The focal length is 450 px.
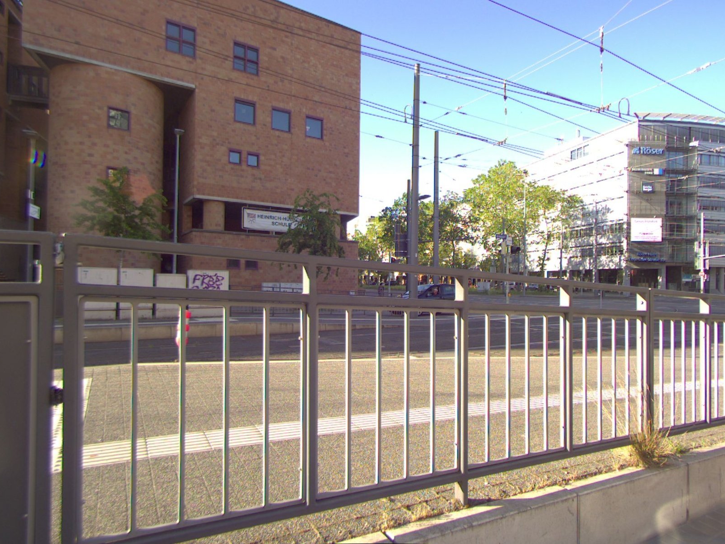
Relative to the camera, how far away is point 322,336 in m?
10.7

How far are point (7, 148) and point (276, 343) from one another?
121ft

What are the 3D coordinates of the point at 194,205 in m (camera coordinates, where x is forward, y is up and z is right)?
(32.80, 4.62, -12.19)

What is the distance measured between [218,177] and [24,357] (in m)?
22.9

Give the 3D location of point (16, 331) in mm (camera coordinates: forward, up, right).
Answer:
(9095, -1131, -6881)

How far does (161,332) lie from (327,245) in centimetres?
1733

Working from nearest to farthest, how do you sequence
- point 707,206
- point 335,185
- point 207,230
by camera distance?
point 207,230 < point 335,185 < point 707,206

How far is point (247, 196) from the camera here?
30114 mm

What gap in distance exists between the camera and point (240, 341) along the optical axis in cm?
951

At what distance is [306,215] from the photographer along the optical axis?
86.3 feet

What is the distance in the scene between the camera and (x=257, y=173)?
30553 millimetres

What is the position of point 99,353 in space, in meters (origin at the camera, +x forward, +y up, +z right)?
(8.06, -1.40, -4.66)

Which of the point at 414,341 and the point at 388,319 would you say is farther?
the point at 388,319

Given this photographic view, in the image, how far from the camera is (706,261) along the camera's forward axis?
6510 centimetres

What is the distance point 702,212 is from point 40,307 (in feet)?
261

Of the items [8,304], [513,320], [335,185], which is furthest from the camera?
[335,185]

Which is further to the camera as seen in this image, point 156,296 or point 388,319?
point 388,319

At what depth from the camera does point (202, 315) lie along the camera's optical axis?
41.7ft

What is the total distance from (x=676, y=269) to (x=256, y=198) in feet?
217

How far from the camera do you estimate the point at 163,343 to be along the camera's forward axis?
919cm

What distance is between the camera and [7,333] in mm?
9029

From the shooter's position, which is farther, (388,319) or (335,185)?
(335,185)

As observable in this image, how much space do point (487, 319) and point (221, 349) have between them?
10052 mm
